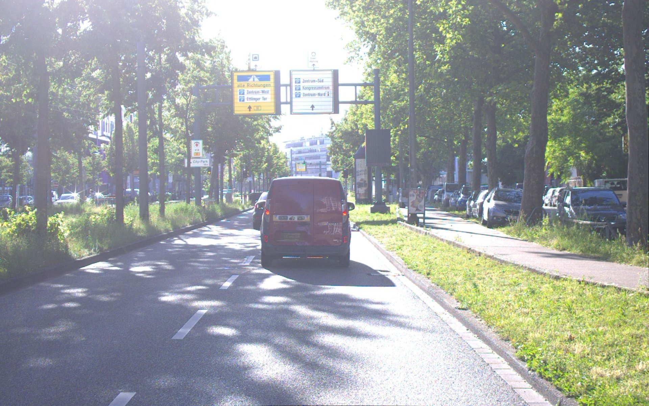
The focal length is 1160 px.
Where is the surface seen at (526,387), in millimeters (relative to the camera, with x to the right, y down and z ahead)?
(1587, 1456, 8993)

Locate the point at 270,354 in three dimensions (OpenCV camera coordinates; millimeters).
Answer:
(-475, 1415, 10616)

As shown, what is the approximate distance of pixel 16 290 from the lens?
657 inches

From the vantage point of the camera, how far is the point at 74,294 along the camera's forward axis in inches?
667

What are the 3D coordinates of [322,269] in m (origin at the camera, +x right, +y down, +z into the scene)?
(0.01, 1.34, 22.24)

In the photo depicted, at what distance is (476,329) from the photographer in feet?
40.9

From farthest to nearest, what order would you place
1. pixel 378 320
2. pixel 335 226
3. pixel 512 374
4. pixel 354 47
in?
pixel 354 47, pixel 335 226, pixel 378 320, pixel 512 374

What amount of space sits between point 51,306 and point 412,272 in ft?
27.2

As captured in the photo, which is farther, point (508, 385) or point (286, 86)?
point (286, 86)

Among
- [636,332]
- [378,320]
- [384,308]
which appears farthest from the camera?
[384,308]

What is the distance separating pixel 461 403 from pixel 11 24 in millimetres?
16986

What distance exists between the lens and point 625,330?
10637 millimetres

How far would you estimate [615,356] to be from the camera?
9.31 m

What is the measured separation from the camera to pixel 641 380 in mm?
8228

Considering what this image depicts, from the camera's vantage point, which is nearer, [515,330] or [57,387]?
[57,387]

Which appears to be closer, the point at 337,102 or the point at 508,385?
the point at 508,385

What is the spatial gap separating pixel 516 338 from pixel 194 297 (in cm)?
651

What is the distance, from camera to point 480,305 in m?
13.6

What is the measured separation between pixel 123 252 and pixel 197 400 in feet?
56.9

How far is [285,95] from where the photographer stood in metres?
59.8

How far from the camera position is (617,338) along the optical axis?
403 inches

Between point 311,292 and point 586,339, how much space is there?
732 cm

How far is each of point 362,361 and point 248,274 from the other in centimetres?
1070
